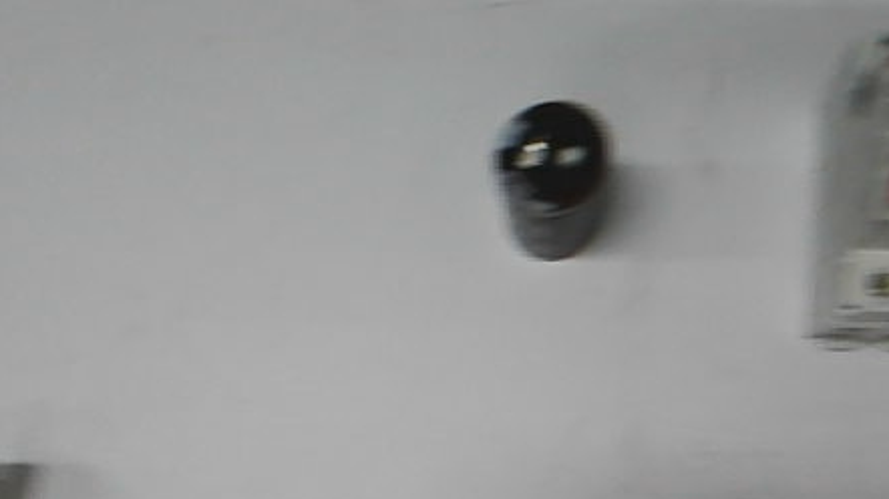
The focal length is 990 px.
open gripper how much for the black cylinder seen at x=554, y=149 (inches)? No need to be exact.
1
